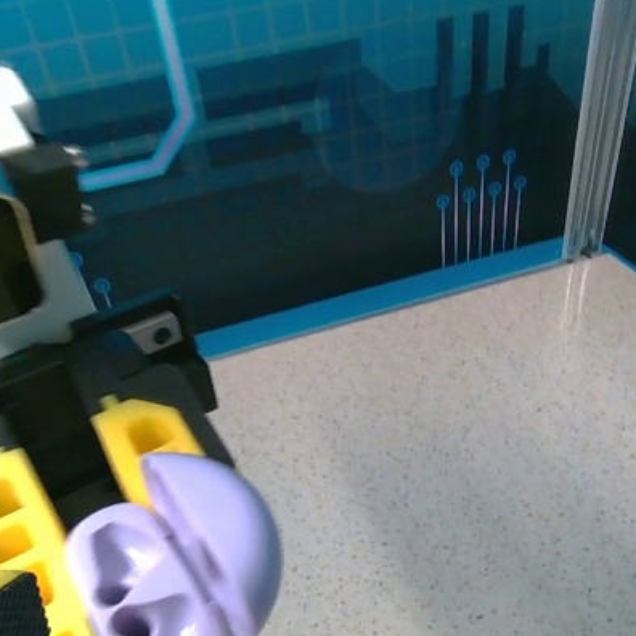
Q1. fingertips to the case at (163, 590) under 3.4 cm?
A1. No.

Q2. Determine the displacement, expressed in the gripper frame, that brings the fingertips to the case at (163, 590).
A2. Left by 3.7 cm, down by 2.4 cm, forward by 2.5 cm.

